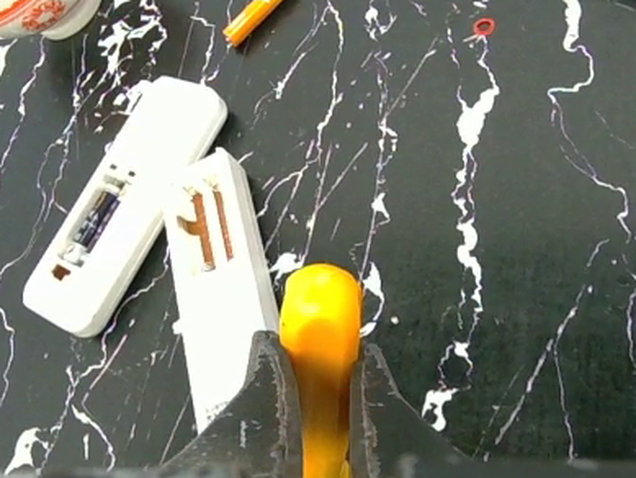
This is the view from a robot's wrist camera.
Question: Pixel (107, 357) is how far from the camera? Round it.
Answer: 29 centimeters

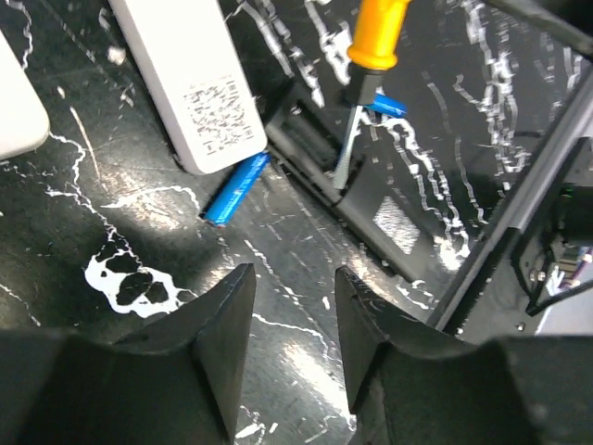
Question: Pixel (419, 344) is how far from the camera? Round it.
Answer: 7 centimeters

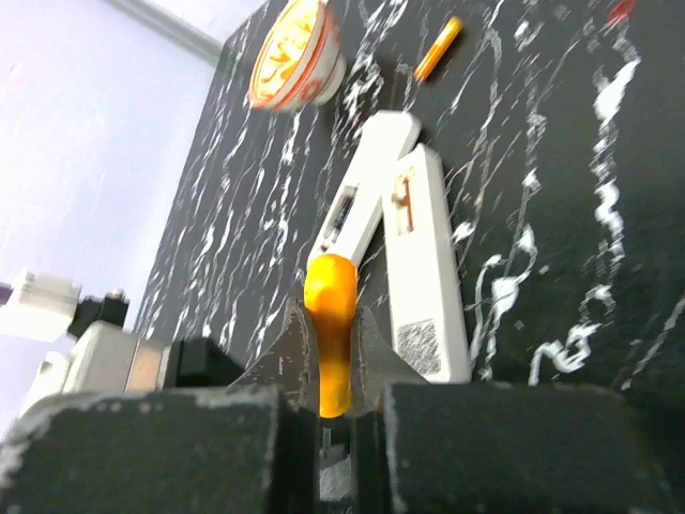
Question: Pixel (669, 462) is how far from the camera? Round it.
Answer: 15 centimeters

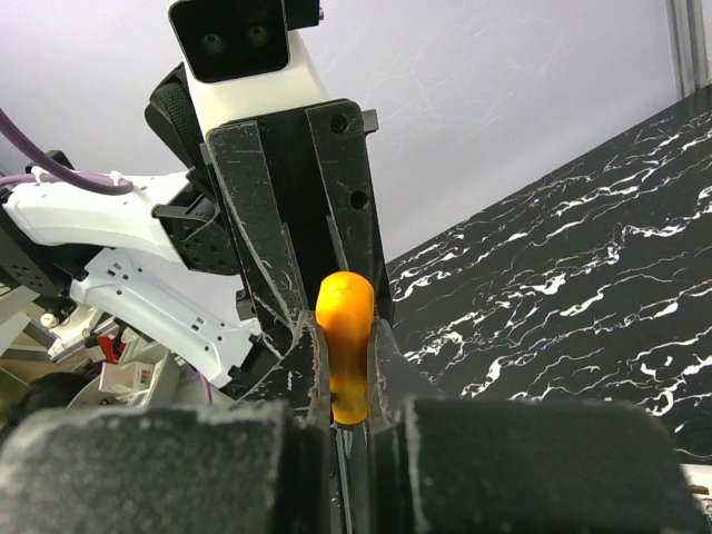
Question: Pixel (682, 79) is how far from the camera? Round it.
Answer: 70 centimeters

